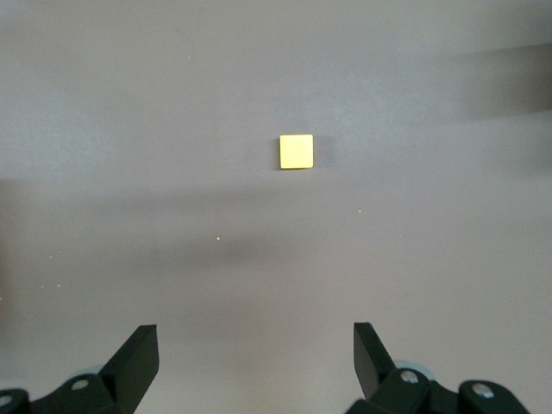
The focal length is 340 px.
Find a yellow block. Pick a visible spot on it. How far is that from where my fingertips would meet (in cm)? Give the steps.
Where the fingertips would meet: at (256, 329), depth ≈ 16.4 cm
Yellow block: at (296, 153), depth ≈ 50.5 cm
Forward = object depth − fingertip depth = 50.5 − 16.4 = 34.1 cm
Right of the fingertips ≈ 3.8 cm
Down from the fingertips ≈ -14.3 cm
Total distance = √(forward² + right² + down²) = √(34.1² + 3.8² + (-14.3)²) = 37.2 cm
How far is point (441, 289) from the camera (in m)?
0.576
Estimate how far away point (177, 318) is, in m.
0.612
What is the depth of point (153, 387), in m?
0.638
